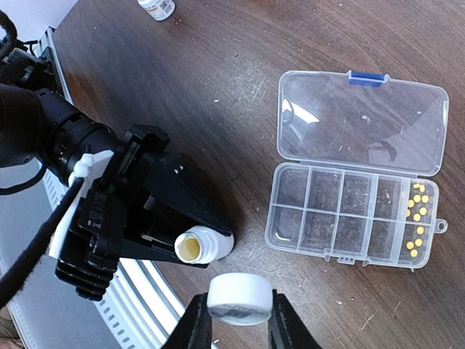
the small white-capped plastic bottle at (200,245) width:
3 cm
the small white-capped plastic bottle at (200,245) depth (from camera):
16 cm
